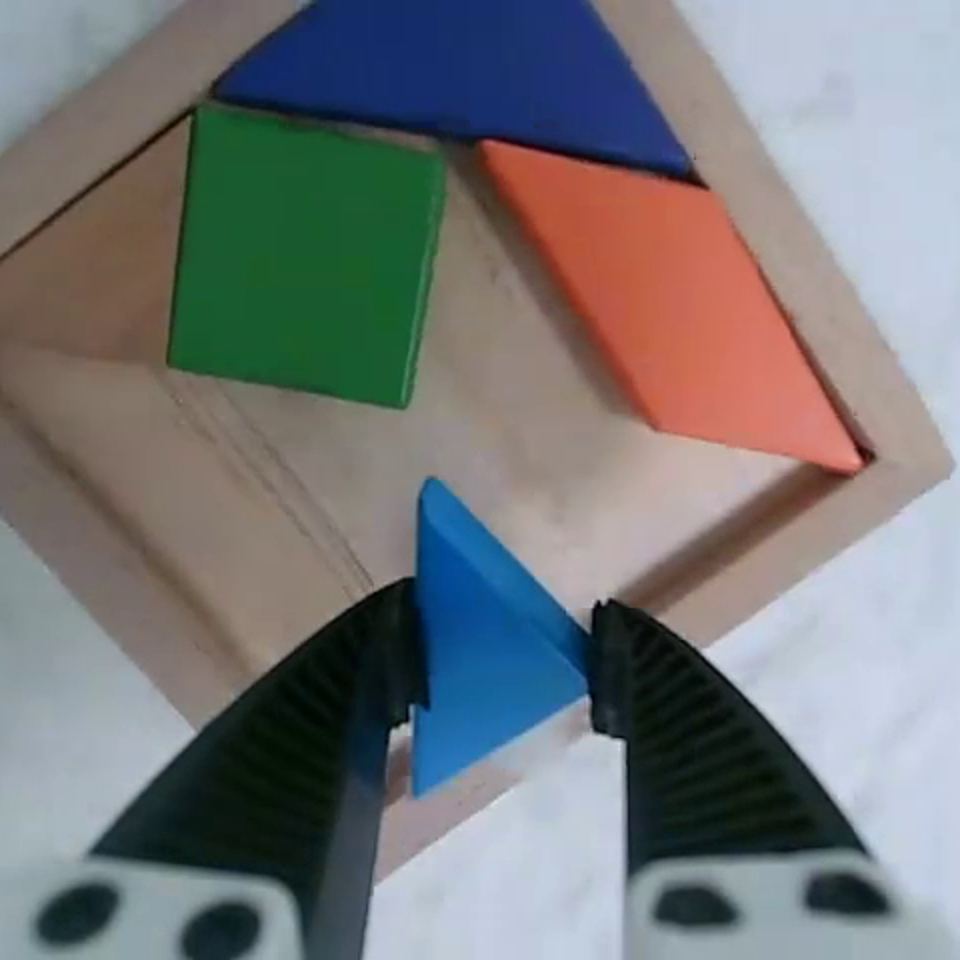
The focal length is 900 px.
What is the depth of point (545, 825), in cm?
16.4
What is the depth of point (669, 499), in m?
0.145
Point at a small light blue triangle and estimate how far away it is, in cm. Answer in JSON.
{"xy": [473, 631], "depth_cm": 12.2}
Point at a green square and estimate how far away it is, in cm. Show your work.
Position in the image: (307, 249)
Edge pixels: (279, 386), (324, 128)
Apparent size = sqrt((324 - 279)^2 + (386 - 128)^2) = 262 px
Physical size: about 3.5 cm
Distance = focal length * physical size / apparent size = 900 * 3.5 / 262 = 12.0 cm
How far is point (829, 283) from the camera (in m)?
0.132
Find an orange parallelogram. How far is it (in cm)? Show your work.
Position in the image: (663, 301)
Edge pixels: (601, 350), (751, 255)
Apparent size = sqrt((751 - 601)^2 + (350 - 255)^2) = 178 px
Physical size: about 2.5 cm
Distance = focal length * physical size / apparent size = 900 * 2.5 / 178 = 12.6 cm
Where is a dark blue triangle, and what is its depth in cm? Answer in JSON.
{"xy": [465, 69], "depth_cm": 12.0}
